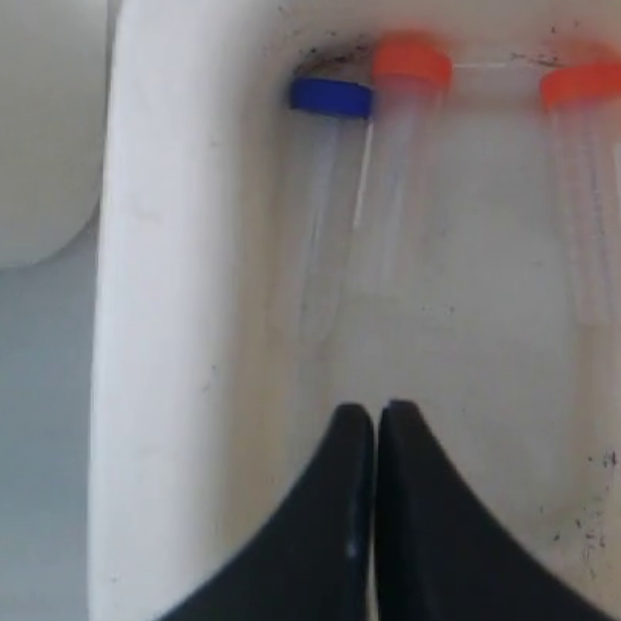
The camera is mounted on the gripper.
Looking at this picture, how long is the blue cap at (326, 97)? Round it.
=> 3 cm
